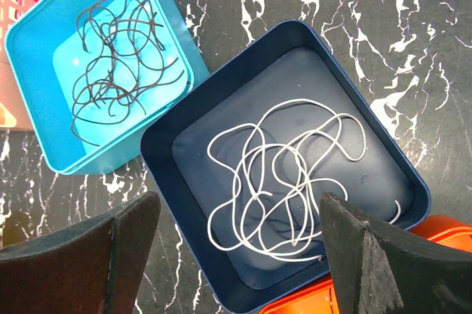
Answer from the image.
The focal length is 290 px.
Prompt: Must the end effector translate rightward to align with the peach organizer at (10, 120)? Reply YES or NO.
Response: NO.

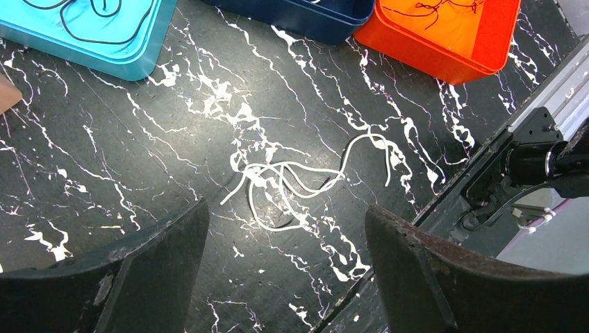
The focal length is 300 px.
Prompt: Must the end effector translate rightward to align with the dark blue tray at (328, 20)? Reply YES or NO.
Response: YES.

